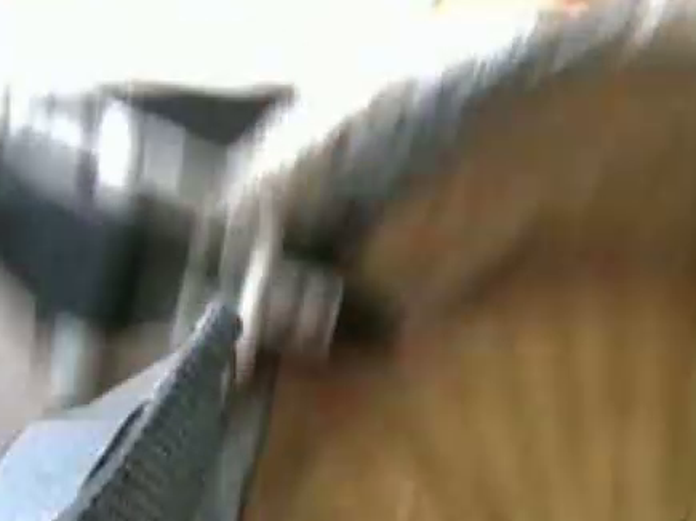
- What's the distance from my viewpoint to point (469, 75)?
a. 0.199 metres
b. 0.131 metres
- a
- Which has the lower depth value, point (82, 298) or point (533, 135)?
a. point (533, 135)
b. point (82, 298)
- b
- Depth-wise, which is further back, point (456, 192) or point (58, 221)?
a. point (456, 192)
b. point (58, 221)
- a
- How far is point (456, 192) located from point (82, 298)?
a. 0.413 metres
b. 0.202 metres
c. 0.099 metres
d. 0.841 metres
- c
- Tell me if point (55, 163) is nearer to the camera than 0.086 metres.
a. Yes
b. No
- b
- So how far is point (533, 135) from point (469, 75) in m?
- 0.025 metres
